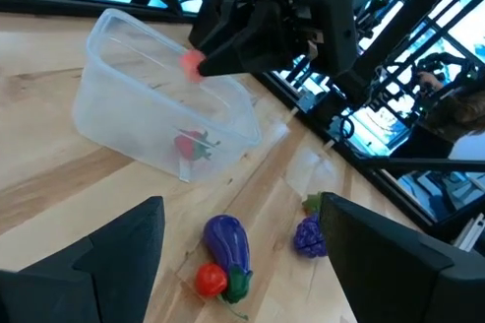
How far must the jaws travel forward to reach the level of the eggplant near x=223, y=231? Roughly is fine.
Approximately 6in.
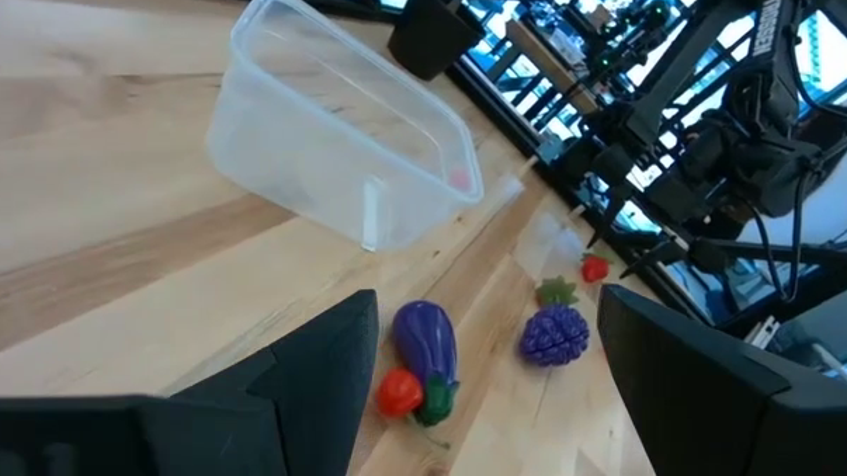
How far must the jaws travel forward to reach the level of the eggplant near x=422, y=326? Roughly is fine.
Approximately 6in.
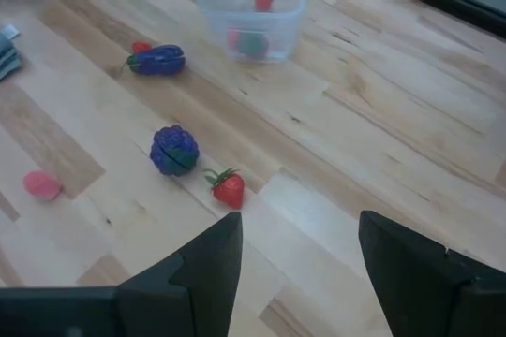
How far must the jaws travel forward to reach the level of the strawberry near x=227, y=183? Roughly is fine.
Approximately 7in.
